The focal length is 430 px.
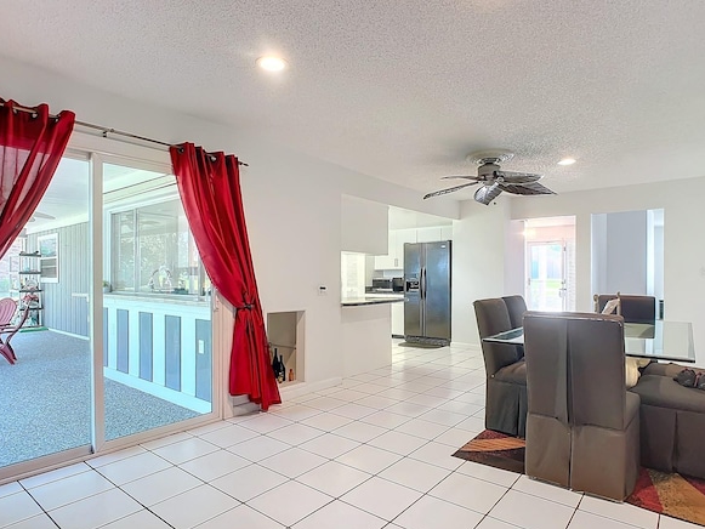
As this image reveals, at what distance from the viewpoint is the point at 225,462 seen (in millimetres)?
2893

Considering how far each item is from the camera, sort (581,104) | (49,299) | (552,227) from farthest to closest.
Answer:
(552,227), (49,299), (581,104)

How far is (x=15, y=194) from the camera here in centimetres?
256

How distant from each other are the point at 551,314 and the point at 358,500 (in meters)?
1.56

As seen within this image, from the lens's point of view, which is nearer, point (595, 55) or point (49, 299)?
point (595, 55)

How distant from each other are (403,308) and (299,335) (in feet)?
13.1

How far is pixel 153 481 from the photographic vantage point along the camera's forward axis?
2.63 meters

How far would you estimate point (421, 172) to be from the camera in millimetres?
5475

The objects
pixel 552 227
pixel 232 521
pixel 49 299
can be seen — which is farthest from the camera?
pixel 552 227

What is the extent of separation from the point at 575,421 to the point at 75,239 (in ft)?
13.1

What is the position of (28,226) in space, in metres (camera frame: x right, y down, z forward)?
(-2.19, -0.26, 2.95)

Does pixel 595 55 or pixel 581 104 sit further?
pixel 581 104

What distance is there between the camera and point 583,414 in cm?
247

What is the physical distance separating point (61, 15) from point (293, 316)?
3.23m

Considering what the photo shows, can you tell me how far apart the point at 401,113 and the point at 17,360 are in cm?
487

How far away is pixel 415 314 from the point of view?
8.06 meters

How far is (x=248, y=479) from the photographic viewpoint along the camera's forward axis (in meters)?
2.65

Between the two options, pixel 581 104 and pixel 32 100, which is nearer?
pixel 32 100

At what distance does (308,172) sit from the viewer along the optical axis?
4681 millimetres

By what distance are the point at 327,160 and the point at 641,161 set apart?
3.60m

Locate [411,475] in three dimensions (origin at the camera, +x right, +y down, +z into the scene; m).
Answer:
(0.38, 1.33, 2.71)

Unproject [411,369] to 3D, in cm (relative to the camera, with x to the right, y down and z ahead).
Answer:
(81, 144, 586)

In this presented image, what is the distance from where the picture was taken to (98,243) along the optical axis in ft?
10.3
